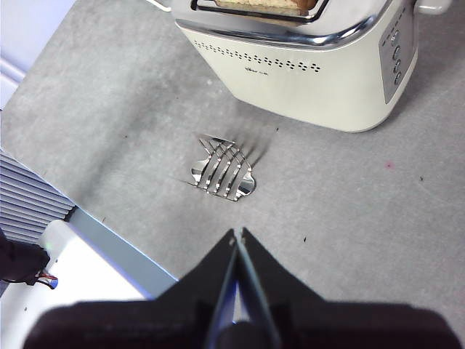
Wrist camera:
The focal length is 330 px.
fingertip offset to the toaster (inches):
right by 3 / up by 2 / forward by 8
